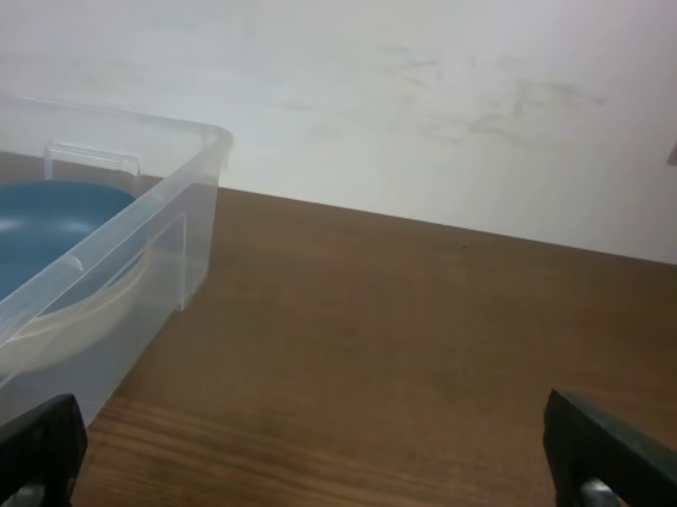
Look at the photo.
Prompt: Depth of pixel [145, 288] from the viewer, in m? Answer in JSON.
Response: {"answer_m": 0.302}

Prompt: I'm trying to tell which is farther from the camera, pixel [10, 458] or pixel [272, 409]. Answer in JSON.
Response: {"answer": "pixel [272, 409]"}

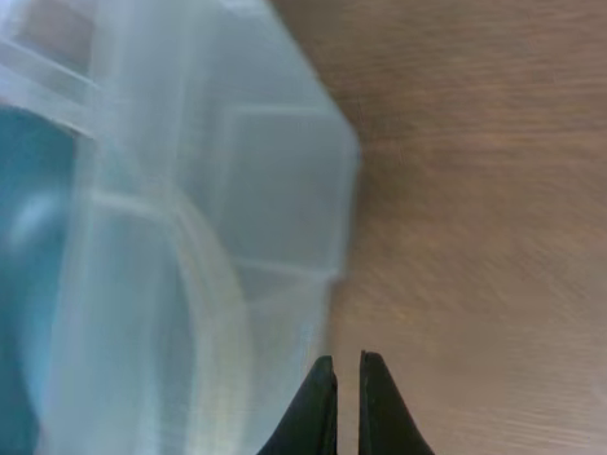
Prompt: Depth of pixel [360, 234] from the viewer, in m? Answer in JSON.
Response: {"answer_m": 0.186}

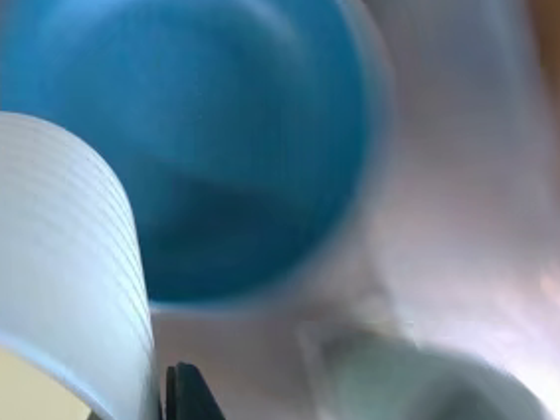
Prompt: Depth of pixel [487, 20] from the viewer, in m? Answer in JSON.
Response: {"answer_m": 0.451}

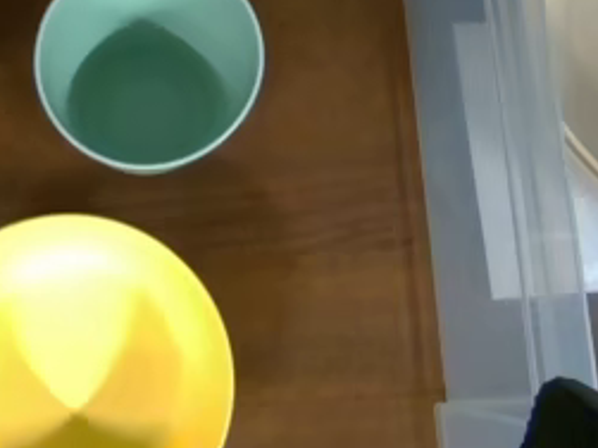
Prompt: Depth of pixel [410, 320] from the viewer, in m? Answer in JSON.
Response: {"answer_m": 0.351}

